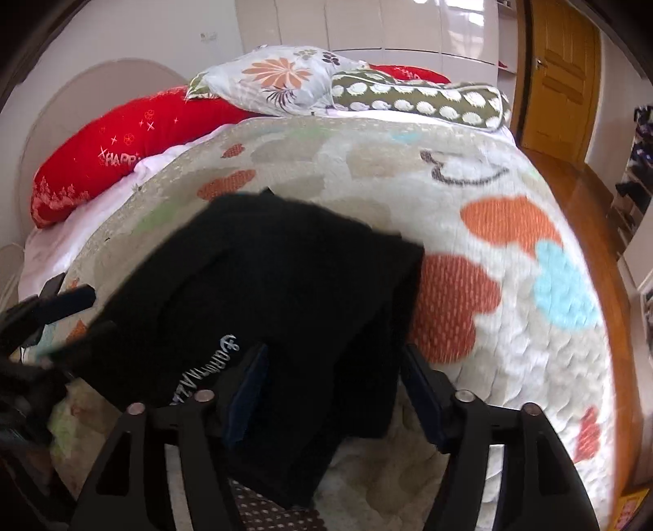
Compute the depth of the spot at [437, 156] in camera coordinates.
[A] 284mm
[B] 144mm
A
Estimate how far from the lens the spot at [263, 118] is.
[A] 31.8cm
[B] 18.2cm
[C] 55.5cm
C
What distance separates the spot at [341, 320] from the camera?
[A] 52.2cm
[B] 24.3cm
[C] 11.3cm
C
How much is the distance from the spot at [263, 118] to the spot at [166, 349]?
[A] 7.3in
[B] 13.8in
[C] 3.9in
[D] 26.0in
D
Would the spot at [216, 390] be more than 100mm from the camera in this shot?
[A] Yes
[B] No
B
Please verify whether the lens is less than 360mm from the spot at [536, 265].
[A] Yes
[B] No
A
